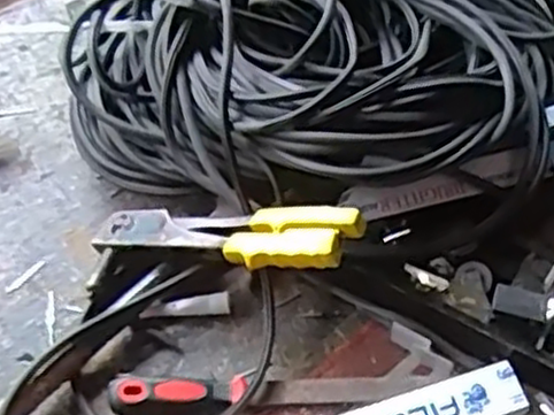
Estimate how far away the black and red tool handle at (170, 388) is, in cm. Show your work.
Endpoints: (108, 390), (246, 389)
Real size ≈ 10.9 cm
Size in pixels = √((246 - 108)² + (390 - 389)²) = 138 px
Focal length ≈ 830 px
Depth = focal length · real size / size in pixels = 830 · 10.9 / 138 = 65.6 cm
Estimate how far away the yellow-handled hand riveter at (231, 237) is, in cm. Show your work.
Endpoints: (92, 242), (361, 237)
Real size ≈ 22.7 cm
Size in pixels = √((361 - 92)² + (242 - 237)²) = 269 px
Depth = focal length · real size / size in pixels = 830 · 22.7 / 269 = 70.0 cm
